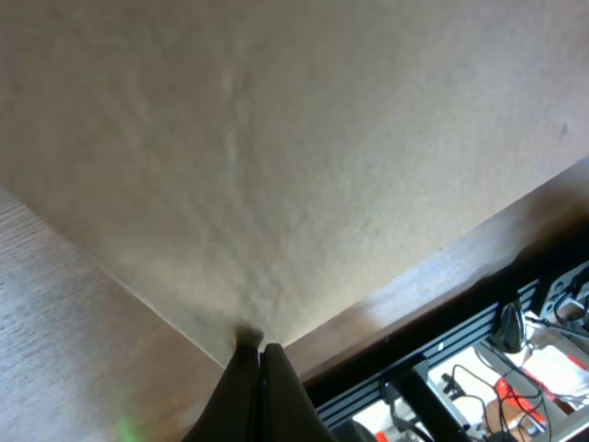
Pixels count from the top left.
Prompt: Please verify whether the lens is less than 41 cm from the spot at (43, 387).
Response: Yes.

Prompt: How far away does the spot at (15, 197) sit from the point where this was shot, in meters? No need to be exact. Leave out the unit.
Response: 0.15

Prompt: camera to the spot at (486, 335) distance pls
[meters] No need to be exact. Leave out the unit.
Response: 0.40

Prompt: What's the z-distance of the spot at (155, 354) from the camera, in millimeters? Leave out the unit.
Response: 234

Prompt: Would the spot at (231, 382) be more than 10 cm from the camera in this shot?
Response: No.

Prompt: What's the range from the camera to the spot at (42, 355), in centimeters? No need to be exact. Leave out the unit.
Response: 20

